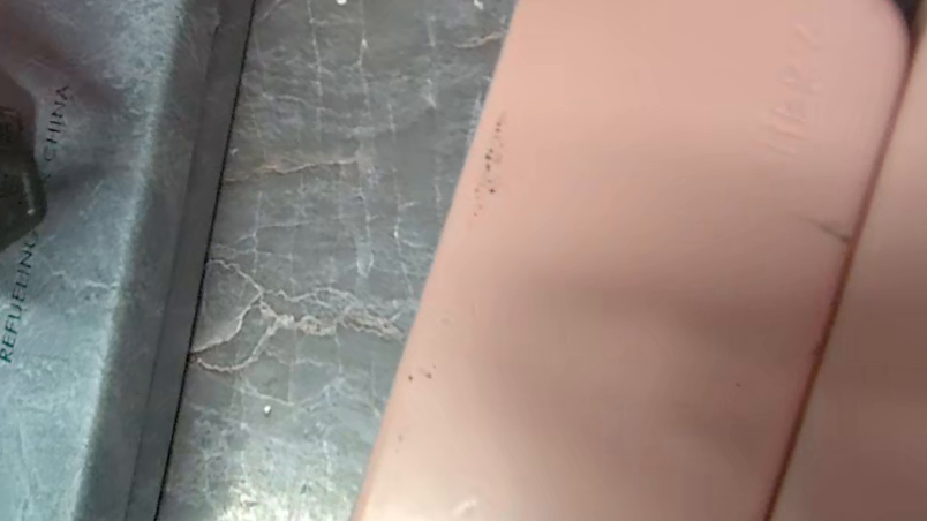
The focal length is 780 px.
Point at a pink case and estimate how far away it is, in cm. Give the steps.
Location: (699, 70)
Endpoints: (410, 336), (782, 455)
Span in the image = √((782 − 410)² + (455 − 336)²) = 391 px
Actual span ≈ 6.7 cm
Distance from the camera = focal length × actual span / span in the image = 780 × 6.7 / 391 = 13.4 cm
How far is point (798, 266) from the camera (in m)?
0.130
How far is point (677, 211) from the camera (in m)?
0.139
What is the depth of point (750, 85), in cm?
13.6
